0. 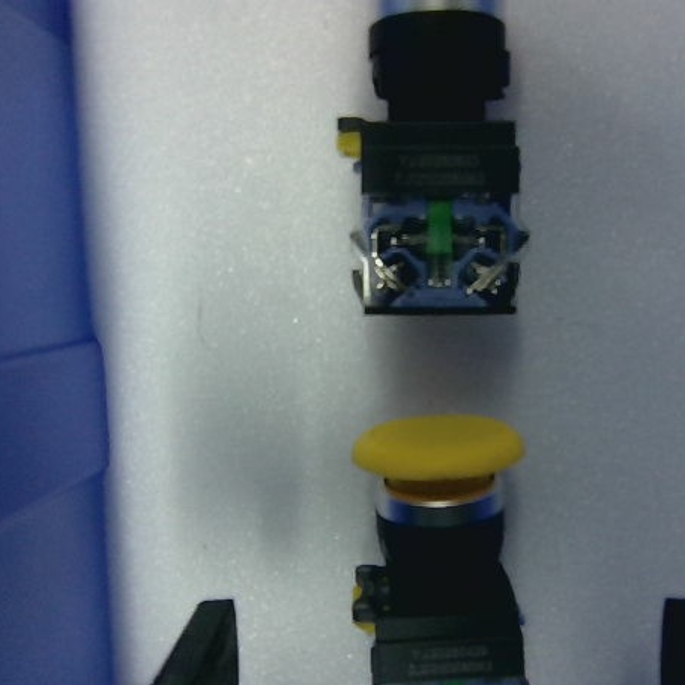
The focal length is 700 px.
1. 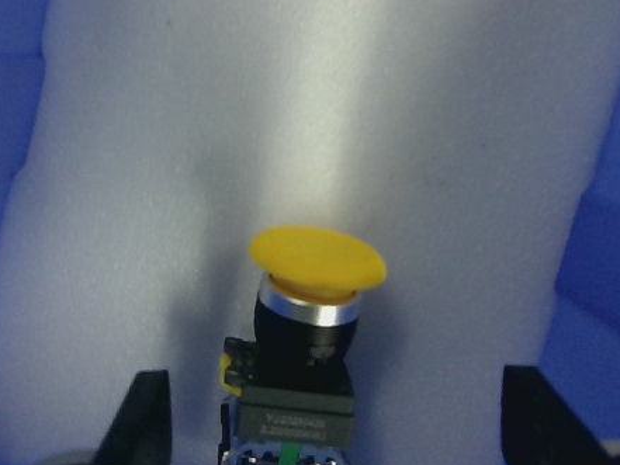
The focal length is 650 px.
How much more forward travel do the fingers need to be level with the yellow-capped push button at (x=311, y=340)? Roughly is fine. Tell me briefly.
2 cm from the fingertips.
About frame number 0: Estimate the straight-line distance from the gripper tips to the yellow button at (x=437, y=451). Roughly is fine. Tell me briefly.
Close to 4 cm.
